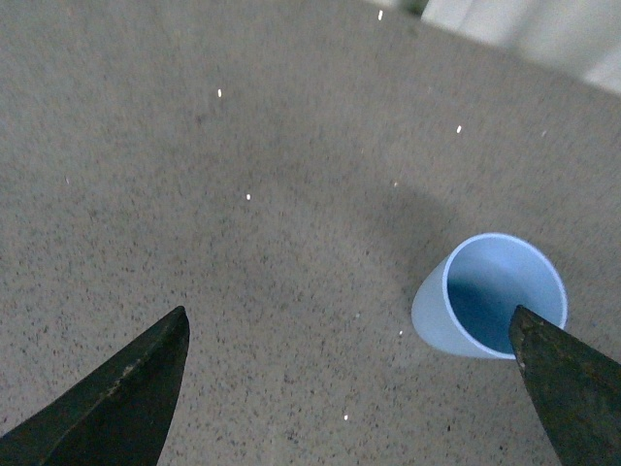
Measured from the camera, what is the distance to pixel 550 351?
8.4 cm

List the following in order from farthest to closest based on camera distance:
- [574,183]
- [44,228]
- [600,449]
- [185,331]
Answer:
1. [574,183]
2. [44,228]
3. [185,331]
4. [600,449]

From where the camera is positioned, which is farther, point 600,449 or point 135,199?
point 135,199

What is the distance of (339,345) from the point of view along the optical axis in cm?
31.8

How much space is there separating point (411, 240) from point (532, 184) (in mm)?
147

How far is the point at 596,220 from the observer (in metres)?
0.380

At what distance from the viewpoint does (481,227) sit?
36.8cm

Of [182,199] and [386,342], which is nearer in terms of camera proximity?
[386,342]

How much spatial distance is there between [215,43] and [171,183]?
18.7 centimetres

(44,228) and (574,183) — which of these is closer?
(44,228)

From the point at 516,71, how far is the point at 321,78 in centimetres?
23.2

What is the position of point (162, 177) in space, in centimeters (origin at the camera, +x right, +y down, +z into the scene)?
(-14.0, -5.8, 36.7)

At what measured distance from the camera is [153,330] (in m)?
0.087

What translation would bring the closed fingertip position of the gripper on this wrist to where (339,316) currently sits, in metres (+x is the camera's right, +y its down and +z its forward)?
(0.016, 0.044, 0.225)

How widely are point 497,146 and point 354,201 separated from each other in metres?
0.172

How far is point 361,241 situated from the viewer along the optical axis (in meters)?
0.354

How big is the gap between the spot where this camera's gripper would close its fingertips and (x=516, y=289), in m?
0.223

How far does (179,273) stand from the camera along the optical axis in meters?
0.332

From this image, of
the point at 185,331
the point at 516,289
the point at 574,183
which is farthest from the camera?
the point at 574,183

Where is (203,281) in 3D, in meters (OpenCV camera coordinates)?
(-0.091, 0.036, 0.331)

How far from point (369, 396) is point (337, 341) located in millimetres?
49

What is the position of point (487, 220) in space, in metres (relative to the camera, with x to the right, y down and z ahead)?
(0.171, -0.017, 0.372)

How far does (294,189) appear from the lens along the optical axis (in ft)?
1.216

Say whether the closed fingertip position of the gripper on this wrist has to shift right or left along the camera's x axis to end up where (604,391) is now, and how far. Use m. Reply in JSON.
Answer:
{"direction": "right", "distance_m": 0.045}

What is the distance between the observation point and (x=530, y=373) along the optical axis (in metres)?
0.091

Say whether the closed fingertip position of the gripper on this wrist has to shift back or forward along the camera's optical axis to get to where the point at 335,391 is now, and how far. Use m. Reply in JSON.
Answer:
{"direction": "forward", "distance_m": 0.202}

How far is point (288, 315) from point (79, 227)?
0.662ft
